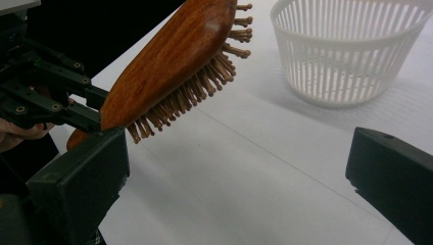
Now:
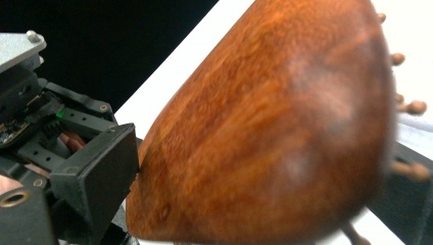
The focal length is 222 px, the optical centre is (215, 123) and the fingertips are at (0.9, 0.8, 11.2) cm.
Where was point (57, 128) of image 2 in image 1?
[33, 76]
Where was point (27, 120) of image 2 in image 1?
[9, 62]
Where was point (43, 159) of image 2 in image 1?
[24, 93]
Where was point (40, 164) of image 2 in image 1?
[21, 97]
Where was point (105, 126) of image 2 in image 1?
[79, 78]
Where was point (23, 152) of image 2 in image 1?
[6, 86]
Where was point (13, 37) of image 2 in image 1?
out of view
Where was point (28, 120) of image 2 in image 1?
[10, 62]
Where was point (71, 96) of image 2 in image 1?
[49, 52]
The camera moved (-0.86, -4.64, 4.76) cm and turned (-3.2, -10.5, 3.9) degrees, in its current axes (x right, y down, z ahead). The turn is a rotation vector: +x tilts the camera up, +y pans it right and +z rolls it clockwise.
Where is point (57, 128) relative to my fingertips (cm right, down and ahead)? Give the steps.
In image 1: (33, 76)
Lens distortion: small
Without the rotation = (33, 76) rotated by (3.2, 10.5, -3.9) degrees = (88, 79)
Parallax in y = 79 - 128 = -49 px
Pixels from centre = 79 - 123 = -44 px
Depth = (focal length * move down - pixels from centre * move ahead) / parallax = (222 * (-4.64) - (-44) * 4.76) / (-49) = (-1030.08 - (-209.44)) / (-49) = -820.64 / (-49) = 16.7 cm
Right of the camera = (x - centre x) * depth / focal length = (57 - 215) * 16.7 / 222 = -11.9 cm
Down from the camera = (y - centre y) * depth / focal length = (128 - 123) * 16.7 / 222 = 0.4 cm
From the fingertips = (right, down, depth) - fingertips = (-11.9, 0.4, 16.7) - (0.9, 0.8, 11.2) = (-12.8, -0.4, 5.5) cm
If I closed now, would that point be between the fingertips? no
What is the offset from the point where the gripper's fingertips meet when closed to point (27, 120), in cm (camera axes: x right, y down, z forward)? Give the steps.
In image 1: (9, 62)
Lens distortion: small
Without the rotation = (9, 62) rotated by (3.2, 10.5, -3.9) degrees = (69, 69)
Parallax in y = 69 - 120 = -51 px
Pixels from centre = 69 - 123 = -54 px
Depth = (focal length * move down - pixels from centre * move ahead) / parallax = (222 * (-4.64) - (-54) * 4.76) / (-51) = (-1030.08 - (-257.04)) / (-51) = -773.04 / (-51) = 15.2 cm
Right of the camera ~ -13.0 cm
Down from the camera ~ -0.1 cm
From the fingertips = (right, down, depth) - fingertips = (-13.0, -0.1, 15.2) - (0.9, 0.8, 11.2) = (-13.9, -0.9, 4.0) cm
If I closed now, would that point be between the fingertips? no
